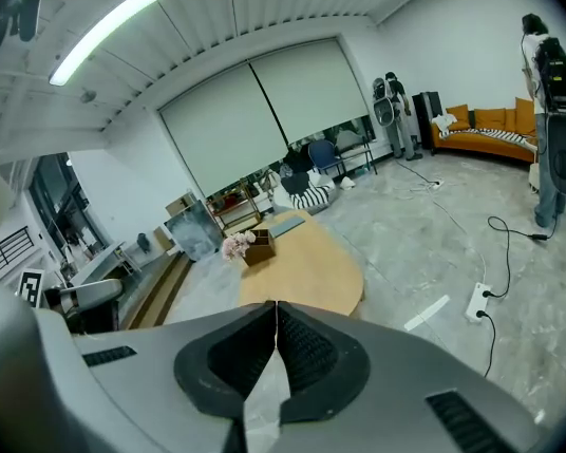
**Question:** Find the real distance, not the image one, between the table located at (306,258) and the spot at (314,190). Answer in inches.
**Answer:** around 66.0 in

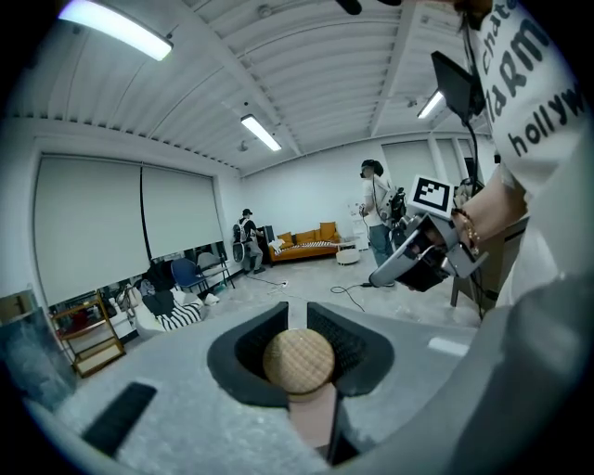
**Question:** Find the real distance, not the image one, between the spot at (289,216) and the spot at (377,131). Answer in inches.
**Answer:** around 129.5 in

